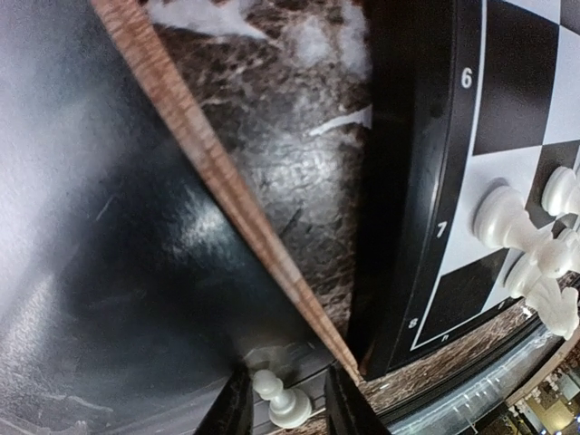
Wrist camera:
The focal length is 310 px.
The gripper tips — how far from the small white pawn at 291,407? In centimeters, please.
~2.0 cm
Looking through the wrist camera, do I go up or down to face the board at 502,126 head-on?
Up
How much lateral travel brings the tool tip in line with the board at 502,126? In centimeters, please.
Right 4.4 cm
